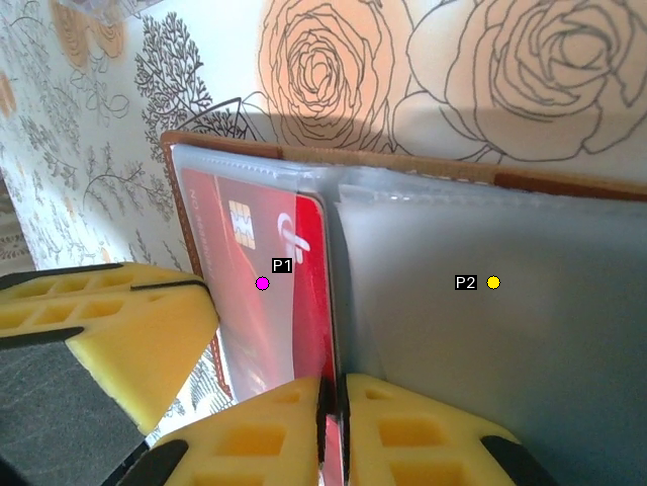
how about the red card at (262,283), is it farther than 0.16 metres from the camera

Nope

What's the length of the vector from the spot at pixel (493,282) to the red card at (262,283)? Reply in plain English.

roughly 0.059 metres

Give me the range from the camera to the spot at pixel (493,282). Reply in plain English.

0.068 metres.

